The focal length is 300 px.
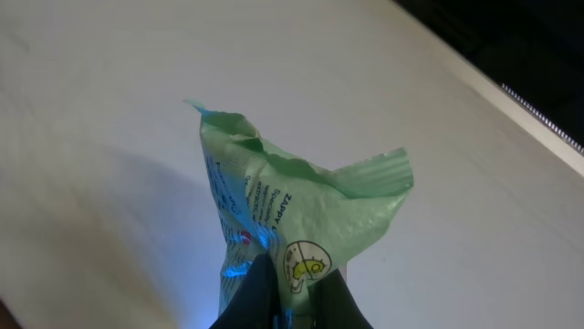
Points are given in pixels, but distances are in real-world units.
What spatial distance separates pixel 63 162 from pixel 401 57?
27.5 centimetres

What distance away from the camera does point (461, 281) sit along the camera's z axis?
0.600 feet

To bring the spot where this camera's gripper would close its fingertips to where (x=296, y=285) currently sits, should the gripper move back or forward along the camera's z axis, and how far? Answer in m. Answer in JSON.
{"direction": "back", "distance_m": 0.021}

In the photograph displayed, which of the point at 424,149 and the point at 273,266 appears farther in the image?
the point at 424,149

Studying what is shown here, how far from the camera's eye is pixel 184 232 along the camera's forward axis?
22.2 cm

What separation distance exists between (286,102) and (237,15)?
76 mm

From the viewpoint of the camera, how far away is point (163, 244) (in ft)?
0.74

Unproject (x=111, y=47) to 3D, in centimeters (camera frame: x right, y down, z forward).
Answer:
(-14.3, -9.3, 23.6)

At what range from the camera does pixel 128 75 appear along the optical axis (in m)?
0.23

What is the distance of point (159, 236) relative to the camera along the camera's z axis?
22.6 cm

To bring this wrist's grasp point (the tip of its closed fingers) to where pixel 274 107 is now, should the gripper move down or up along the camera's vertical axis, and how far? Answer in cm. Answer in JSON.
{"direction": "up", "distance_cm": 7.4}

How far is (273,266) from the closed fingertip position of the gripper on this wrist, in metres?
0.01

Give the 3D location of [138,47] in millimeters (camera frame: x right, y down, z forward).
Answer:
(-119, -92, 232)

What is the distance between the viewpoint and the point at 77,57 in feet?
0.80

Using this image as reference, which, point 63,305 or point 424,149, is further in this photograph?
point 63,305

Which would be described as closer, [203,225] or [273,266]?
[273,266]

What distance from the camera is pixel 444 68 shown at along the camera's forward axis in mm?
190

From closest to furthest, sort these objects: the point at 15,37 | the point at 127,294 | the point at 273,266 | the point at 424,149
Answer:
1. the point at 273,266
2. the point at 424,149
3. the point at 127,294
4. the point at 15,37

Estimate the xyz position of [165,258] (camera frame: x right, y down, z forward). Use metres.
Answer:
(-0.094, 0.072, 0.225)

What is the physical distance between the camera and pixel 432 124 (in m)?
0.19

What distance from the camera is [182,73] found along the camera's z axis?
224 millimetres

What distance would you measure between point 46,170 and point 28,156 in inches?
0.88

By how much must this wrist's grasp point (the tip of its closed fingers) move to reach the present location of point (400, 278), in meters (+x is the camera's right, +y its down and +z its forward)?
(0.071, 0.039, 0.095)

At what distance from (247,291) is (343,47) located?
17.8 cm

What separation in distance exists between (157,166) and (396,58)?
0.19 meters

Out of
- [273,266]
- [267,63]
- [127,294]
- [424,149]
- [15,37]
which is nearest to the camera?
[273,266]

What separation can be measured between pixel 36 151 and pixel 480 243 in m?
0.34
